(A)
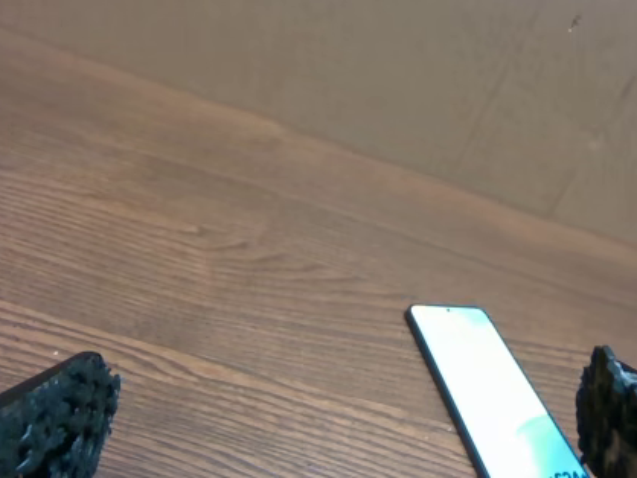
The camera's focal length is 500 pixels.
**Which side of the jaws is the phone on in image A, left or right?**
Right.

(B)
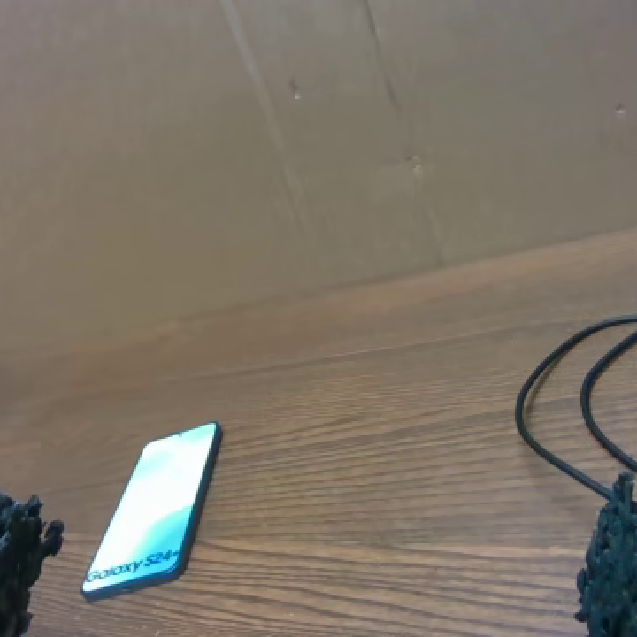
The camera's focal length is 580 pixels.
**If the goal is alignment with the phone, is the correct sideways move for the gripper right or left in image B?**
Left.

